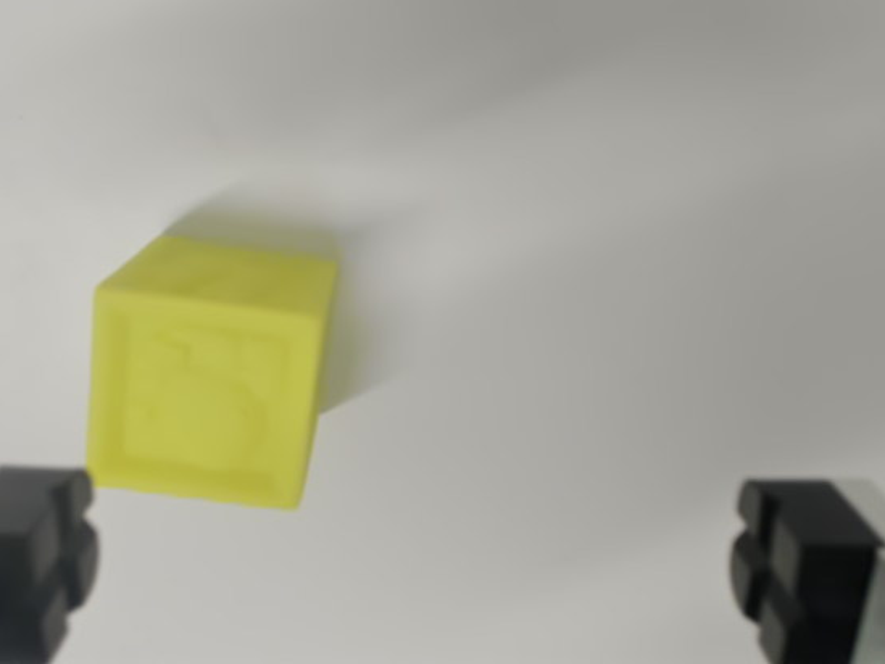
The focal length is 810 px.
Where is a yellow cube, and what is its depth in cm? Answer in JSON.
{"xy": [210, 332], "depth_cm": 20.2}
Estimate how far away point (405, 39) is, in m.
0.23
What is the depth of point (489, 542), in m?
0.28
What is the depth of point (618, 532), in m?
0.28
